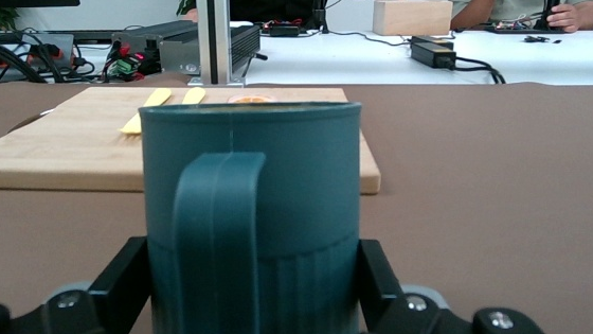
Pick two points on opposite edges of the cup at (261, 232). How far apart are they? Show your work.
Actual size ~ 6.6 cm
Edge pixels: (147, 232), (358, 232)
Size in the image = 358 - 147 = 211 px
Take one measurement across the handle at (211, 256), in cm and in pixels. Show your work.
Actual size ~ 1.9 cm
Edge pixels: (176, 255), (255, 258)
Size in the image = sqrt((255 - 176)**2 + (258 - 255)**2) = 79 px
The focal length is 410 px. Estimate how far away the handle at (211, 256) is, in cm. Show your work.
Distance = focal length * actual size / size in the image = 410 * 1.9 / 79 = 9.9 cm
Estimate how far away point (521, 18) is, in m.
1.376
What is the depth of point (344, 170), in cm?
12.5
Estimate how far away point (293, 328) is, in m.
0.116
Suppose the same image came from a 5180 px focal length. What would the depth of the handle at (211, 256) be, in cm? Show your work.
Distance = focal length * actual size / size in the image = 5180 * 1.9 / 79 = 124.6 cm
